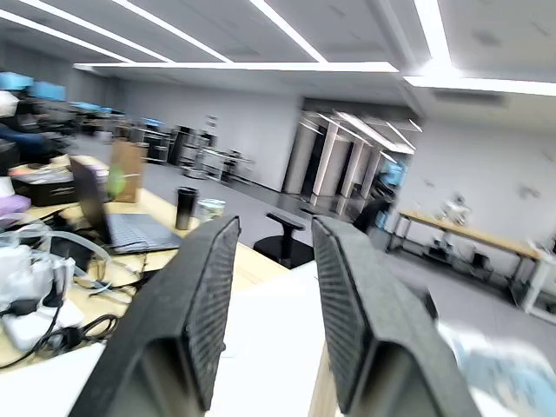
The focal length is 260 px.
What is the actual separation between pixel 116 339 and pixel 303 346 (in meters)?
0.600

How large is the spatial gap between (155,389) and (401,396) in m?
0.049

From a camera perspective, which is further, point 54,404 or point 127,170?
point 127,170

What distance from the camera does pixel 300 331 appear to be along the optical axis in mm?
632

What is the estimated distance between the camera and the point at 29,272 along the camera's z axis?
471 mm

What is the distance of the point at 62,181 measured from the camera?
1.029 m

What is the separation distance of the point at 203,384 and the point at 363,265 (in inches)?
1.95

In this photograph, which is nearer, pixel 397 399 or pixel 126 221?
pixel 397 399

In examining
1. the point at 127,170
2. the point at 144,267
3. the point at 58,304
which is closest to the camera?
the point at 58,304

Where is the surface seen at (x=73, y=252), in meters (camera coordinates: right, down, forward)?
(-0.522, 0.096, 0.681)

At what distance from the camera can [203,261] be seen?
0.224 ft

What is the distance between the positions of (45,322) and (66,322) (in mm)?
29

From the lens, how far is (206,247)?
0.238 ft

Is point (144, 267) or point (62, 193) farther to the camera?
point (62, 193)

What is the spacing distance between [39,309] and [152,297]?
1.856 ft

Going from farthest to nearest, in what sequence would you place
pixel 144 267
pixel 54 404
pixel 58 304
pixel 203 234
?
pixel 144 267 > pixel 58 304 > pixel 54 404 > pixel 203 234

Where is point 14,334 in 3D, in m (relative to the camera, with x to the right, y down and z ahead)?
(-0.414, 0.188, 0.410)

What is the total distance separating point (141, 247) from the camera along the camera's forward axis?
0.830 metres

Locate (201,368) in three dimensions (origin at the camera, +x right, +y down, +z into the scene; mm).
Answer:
(-18, 37, 63)

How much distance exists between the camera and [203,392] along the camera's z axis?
65 millimetres

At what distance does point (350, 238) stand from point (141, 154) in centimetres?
141.5

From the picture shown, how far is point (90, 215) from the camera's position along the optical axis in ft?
2.822

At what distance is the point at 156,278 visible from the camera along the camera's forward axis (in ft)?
0.214
